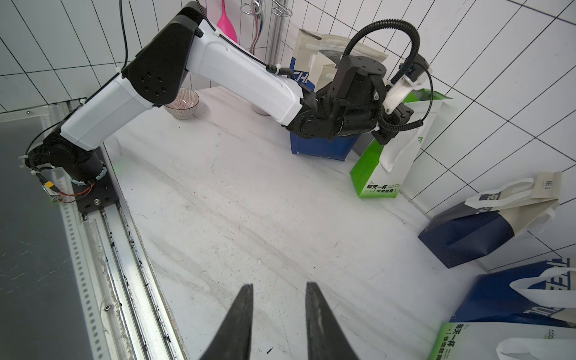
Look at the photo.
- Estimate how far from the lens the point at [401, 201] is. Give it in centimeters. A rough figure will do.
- 65 cm
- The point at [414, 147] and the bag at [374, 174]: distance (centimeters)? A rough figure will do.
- 11 cm
